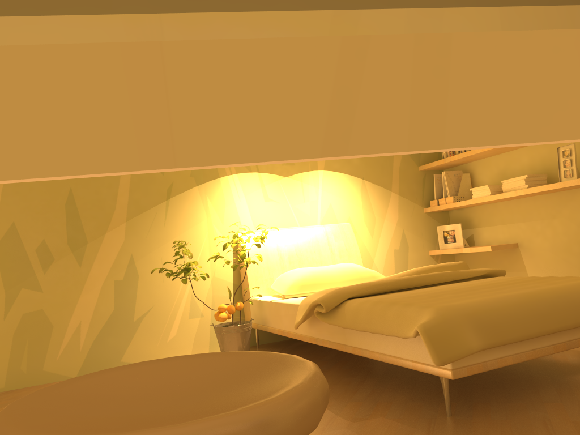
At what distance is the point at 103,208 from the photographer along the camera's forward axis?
356cm

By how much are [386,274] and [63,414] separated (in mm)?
4123

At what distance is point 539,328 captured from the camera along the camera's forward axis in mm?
1923

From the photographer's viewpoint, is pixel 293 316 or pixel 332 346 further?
pixel 293 316

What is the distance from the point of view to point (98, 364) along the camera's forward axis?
3.44 metres

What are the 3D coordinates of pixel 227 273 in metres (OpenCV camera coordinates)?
(-0.48, 0.44, 3.88)

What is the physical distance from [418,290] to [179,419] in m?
2.23

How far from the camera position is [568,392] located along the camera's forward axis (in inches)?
80.7

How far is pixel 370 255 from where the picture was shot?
14.5 feet

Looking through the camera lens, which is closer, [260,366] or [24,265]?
[260,366]

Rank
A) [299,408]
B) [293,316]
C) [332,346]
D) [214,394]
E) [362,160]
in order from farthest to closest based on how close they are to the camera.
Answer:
[362,160] > [293,316] > [332,346] > [214,394] > [299,408]

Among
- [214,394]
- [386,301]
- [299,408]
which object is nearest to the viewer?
[299,408]

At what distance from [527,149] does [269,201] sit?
2105mm

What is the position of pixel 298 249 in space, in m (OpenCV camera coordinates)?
(0.07, 0.25, 3.99)

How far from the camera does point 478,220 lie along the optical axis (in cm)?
452

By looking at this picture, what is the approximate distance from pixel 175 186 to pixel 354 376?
6.48ft

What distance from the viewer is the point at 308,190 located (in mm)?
4249

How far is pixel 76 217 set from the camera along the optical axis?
11.4 ft

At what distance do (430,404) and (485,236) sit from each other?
2714 mm

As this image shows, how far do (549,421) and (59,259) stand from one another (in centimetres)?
300

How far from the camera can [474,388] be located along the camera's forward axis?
2.24m

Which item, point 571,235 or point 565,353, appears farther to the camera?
point 571,235

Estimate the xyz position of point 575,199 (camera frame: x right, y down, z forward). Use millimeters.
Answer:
(2083, -130, 3662)
